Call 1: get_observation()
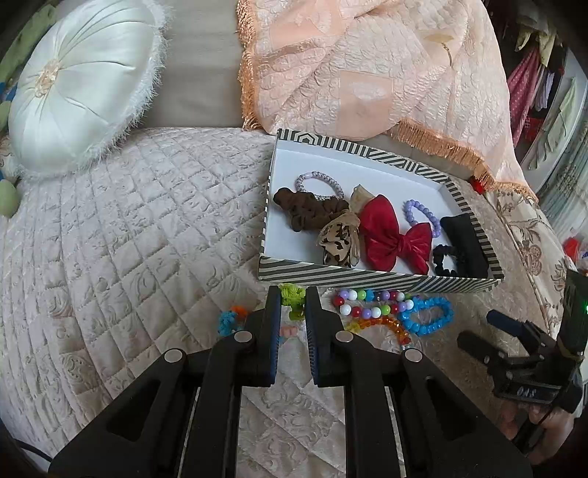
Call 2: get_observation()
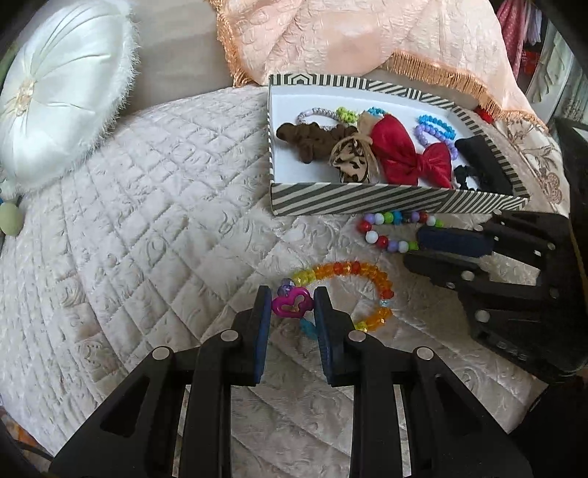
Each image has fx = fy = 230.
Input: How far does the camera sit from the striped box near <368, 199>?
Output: Approximately 161 mm.
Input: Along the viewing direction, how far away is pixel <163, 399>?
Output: Estimated at 47 mm.
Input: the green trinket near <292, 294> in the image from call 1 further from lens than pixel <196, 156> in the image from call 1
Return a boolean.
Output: false
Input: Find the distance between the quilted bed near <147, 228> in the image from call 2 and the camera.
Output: 172 mm from the camera.
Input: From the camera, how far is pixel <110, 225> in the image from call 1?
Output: Roughly 193 mm from the viewpoint.
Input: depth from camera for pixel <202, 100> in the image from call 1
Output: Pixel <202, 100> in the image from call 1 sits about 361 mm away.
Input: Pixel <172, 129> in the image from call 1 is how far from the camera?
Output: Somewhere near 362 mm.
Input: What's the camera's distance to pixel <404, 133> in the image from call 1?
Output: Pixel <404, 133> in the image from call 1 sits about 387 mm away.
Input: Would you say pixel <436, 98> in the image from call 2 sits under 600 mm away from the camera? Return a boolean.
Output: true
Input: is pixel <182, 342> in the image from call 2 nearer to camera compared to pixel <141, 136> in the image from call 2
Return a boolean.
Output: true
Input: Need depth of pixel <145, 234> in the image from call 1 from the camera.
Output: Its depth is about 198 mm.
